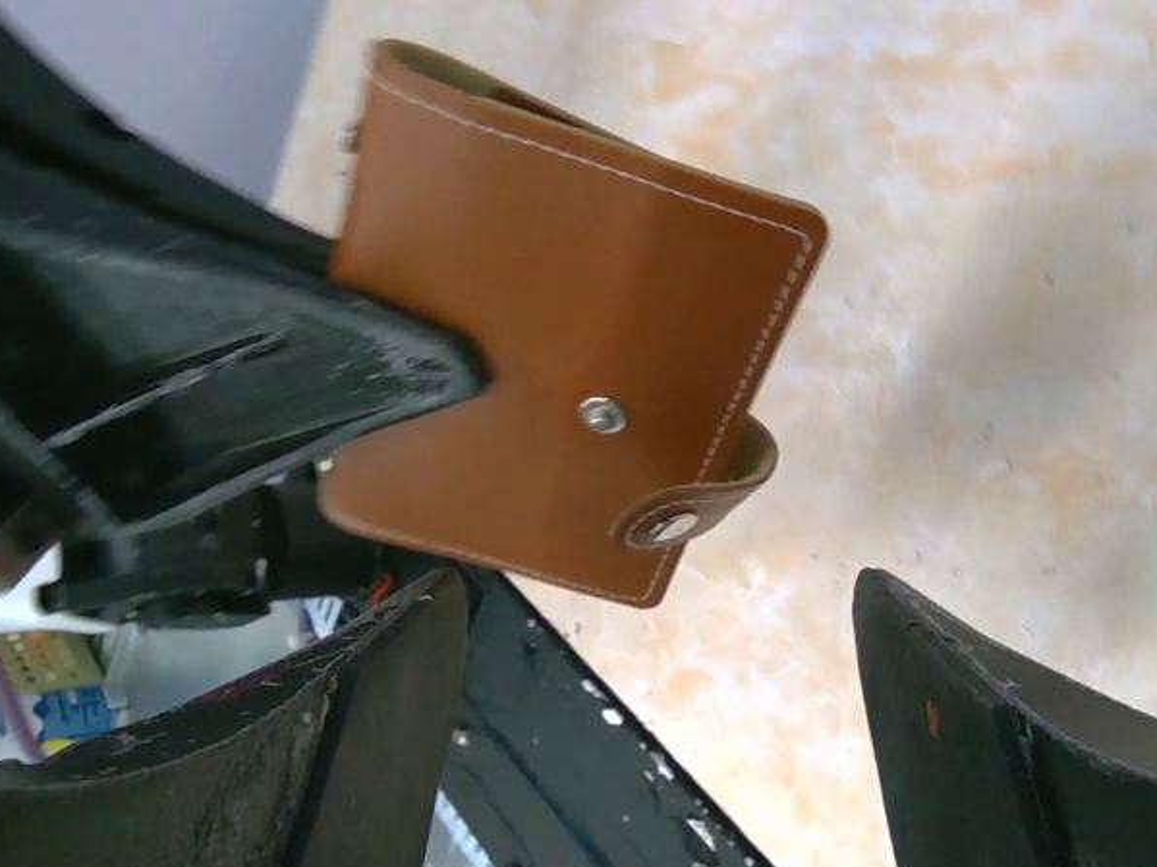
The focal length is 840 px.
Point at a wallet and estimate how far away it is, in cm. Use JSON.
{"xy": [617, 269], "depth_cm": 14.0}
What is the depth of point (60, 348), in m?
0.15
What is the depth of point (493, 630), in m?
0.41
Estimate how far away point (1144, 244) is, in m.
0.24
